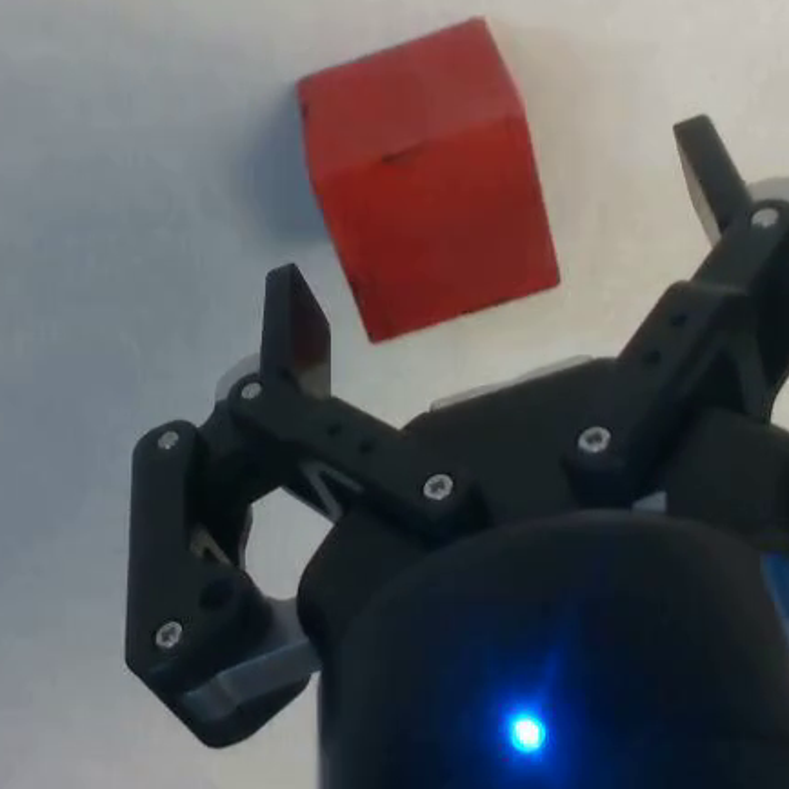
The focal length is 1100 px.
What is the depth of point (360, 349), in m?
0.332
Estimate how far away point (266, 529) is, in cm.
37.6
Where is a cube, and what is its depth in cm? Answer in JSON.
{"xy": [426, 171], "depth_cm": 23.9}
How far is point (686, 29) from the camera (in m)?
0.278
